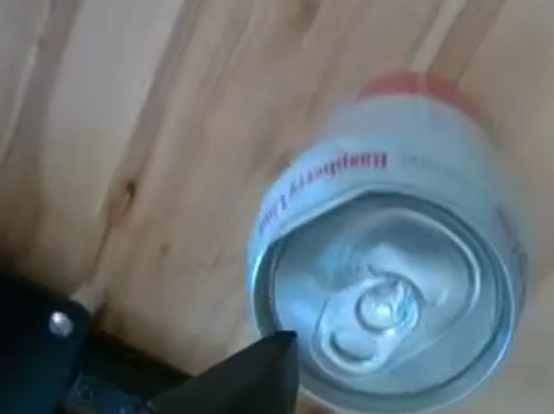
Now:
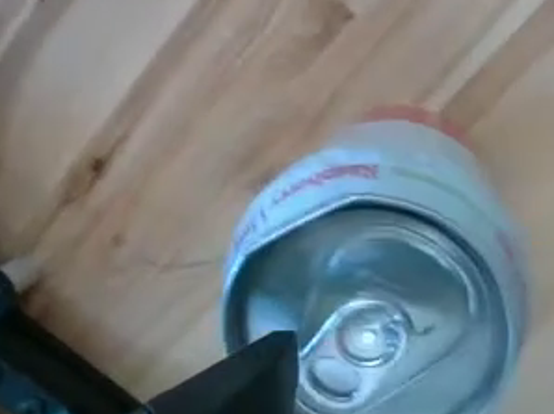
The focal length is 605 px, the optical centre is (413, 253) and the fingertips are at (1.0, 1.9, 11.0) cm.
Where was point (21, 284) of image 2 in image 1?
[92, 308]
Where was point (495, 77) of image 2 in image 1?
[476, 18]
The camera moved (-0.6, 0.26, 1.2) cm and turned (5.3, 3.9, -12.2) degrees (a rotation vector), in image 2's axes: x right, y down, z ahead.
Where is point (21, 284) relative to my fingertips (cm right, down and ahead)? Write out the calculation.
In image 1: (92, 308)
Lens distortion: small
Without the rotation = (92, 308) rotated by (-5.3, -3.9, 12.2) degrees = (24, 291)
Disparity in y = 291 - 284 = 7 px, too small to triangulate
Estimated depth ~ 22.8 cm
Right of the camera ~ -15.0 cm
Down from the camera ~ 1.2 cm
From the fingertips = (right, down, depth) - fingertips = (-15.0, 1.2, 22.8) - (1.0, 1.9, 11.0) = (-16.0, -0.7, 11.8) cm
If I closed now, would that point be between the fingertips? no
